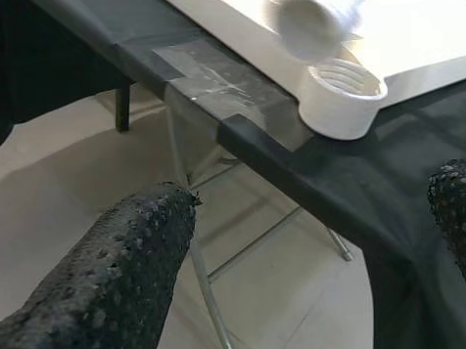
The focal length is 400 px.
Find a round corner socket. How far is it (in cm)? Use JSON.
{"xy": [341, 95], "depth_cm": 25.3}
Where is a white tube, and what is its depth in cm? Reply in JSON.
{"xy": [312, 19], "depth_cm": 18.5}
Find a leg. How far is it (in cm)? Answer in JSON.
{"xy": [121, 111], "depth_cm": 125.1}
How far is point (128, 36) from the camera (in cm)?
31.1
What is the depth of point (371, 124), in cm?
29.7
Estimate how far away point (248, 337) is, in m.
0.850
